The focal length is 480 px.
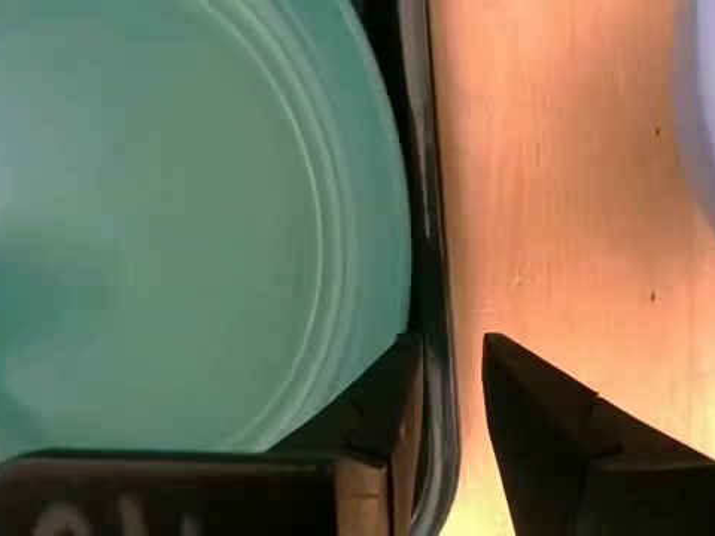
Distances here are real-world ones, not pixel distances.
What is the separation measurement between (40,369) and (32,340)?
0.039 ft

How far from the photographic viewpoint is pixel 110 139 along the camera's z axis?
176 mm

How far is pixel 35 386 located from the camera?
0.633 feet

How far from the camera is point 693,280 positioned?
0.457 ft

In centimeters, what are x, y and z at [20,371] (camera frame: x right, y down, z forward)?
(-13.0, 4.0, 19.4)

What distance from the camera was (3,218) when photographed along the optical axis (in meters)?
0.189

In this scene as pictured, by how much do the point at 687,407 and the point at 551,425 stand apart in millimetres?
114

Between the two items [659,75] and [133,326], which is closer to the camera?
[659,75]

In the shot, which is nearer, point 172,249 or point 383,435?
point 383,435

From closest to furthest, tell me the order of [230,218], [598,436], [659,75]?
[598,436]
[659,75]
[230,218]

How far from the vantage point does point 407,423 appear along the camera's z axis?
0.243 ft

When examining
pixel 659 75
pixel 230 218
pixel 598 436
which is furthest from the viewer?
pixel 230 218

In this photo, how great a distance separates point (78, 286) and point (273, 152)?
0.092 m

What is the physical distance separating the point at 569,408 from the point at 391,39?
12.0 centimetres

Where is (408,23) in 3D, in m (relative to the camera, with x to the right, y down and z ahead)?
(0.015, -0.073, 0.142)

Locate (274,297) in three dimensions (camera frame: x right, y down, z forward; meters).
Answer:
(-0.028, 0.010, 0.166)

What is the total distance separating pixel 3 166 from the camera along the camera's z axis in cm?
18.7

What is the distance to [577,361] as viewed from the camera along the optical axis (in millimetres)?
151

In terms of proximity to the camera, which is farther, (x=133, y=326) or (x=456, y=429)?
(x=133, y=326)

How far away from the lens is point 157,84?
0.554 ft

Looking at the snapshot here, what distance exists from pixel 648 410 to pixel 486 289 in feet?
0.210

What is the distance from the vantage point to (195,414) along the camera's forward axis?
6.93 inches

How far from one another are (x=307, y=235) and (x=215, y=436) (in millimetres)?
79
